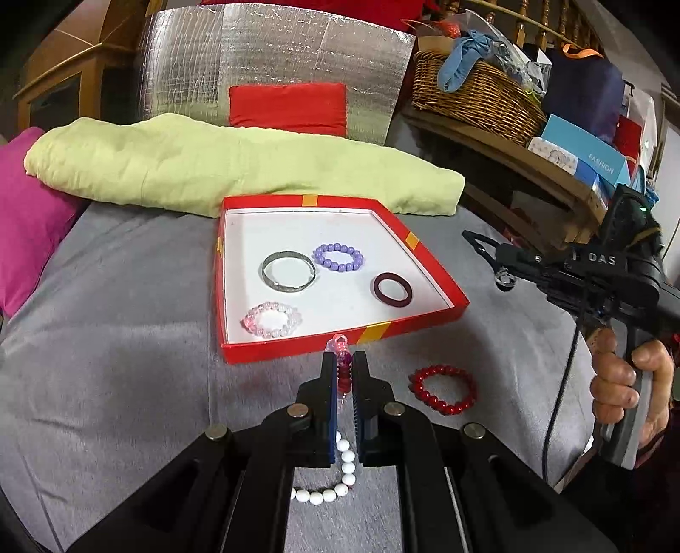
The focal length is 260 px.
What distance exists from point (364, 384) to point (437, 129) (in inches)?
36.94

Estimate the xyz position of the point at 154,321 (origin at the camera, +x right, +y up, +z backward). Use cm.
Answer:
(-18.2, -2.9, -20.9)

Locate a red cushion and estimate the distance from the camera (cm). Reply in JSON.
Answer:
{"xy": [289, 109], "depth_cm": 69.5}

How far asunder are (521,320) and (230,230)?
0.452 metres

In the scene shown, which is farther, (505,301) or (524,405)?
(505,301)

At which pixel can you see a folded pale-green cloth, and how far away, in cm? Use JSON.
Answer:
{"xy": [213, 170], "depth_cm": 31.8}

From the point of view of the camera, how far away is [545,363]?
271 millimetres

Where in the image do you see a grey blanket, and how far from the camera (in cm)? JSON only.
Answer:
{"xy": [128, 340], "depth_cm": 18.5}

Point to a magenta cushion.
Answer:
(30, 213)

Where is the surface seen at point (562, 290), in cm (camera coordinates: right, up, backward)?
(20.6, 0.1, -17.6)

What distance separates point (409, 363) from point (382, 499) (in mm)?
131

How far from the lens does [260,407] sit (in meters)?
0.181

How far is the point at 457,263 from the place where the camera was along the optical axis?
0.407m

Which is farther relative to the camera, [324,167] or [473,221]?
[473,221]

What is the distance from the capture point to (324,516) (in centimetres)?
12.7

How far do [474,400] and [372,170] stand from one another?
1.405 ft

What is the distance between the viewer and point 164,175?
27.8cm

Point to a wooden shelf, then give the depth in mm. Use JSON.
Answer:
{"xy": [531, 166], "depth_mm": 440}

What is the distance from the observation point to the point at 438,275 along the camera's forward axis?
324 mm

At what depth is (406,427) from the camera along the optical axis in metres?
0.064

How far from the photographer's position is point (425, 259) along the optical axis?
346 millimetres

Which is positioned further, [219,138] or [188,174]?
[219,138]
